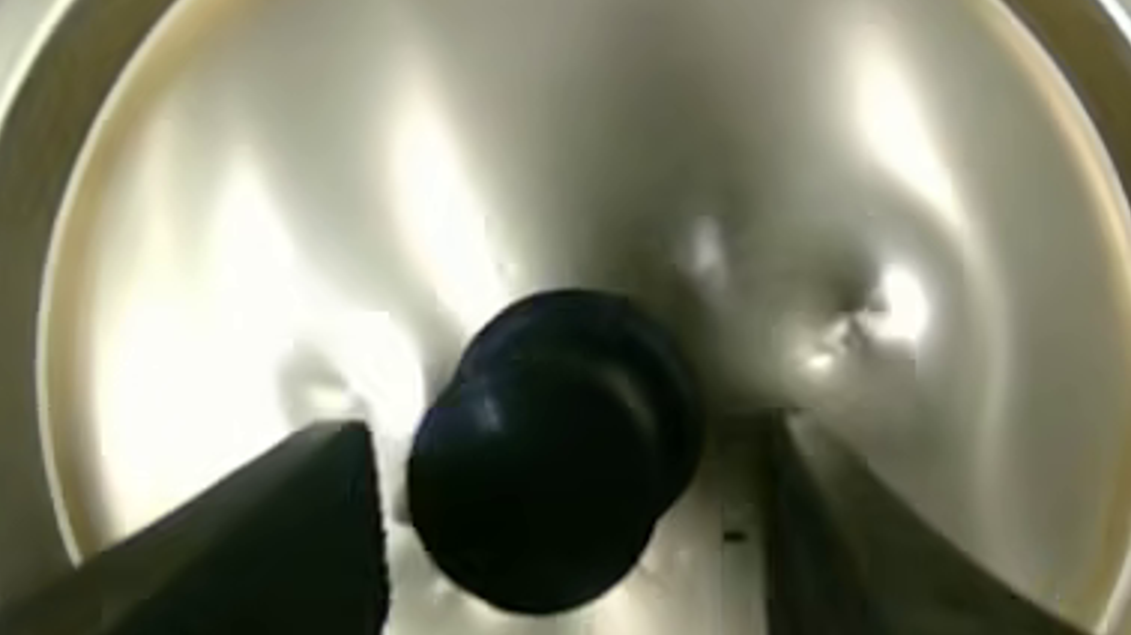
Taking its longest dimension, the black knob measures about 3.4 cm.
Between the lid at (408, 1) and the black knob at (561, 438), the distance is 6.7 cm.
